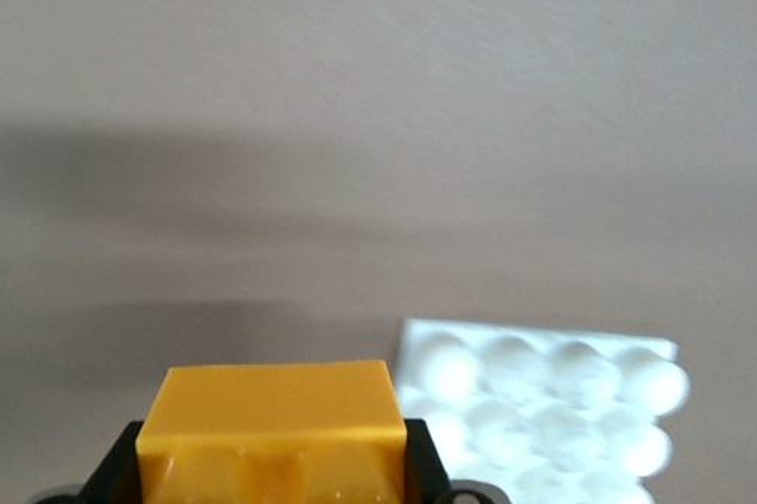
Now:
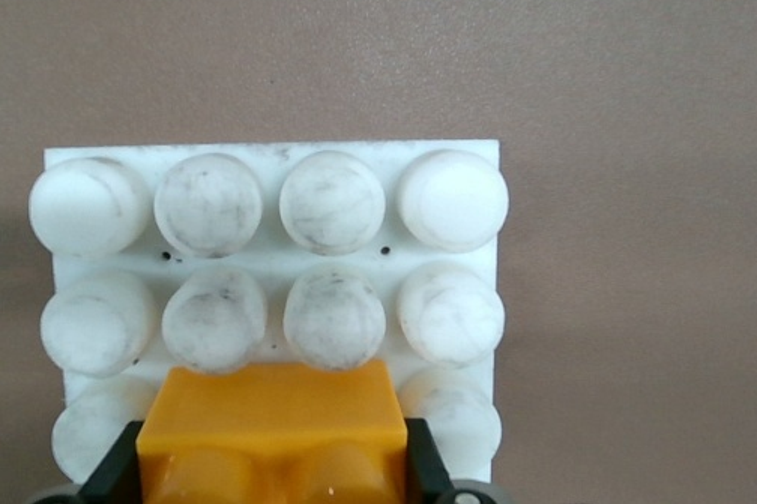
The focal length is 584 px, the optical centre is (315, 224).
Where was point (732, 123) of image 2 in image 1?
out of view
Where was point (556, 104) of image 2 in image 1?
[700, 324]
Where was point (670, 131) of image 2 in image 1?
out of view
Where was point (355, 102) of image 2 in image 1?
[584, 308]
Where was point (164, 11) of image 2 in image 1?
[484, 238]
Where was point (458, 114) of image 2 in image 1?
[643, 322]
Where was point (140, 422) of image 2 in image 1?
on the gripper
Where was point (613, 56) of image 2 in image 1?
[740, 300]
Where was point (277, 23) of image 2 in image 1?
[550, 255]
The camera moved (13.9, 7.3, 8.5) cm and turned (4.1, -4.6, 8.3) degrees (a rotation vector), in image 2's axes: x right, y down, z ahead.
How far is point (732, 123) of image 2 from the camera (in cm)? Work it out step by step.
Match in image 1: out of view, so can't triangulate
Depth ~ 17.0 cm
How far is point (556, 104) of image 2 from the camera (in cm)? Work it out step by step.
Match in image 1: (700, 324)
Lens distortion: small
Corrected for the turn = (700, 324) rotated by (-4.1, 4.6, -8.3) degrees = (791, 310)
Disparity in x = 791 - 556 = 235 px
Pixels from centre = 791 - 315 = 476 px
Depth = (focal length * move right - pixels from centre * move ahead) / disparity = (584 * 13.9 - 476 * 8.5) / 235 = (8117.6 - 4046) / 235 = 4071.6 / 235 = 17.3 cm
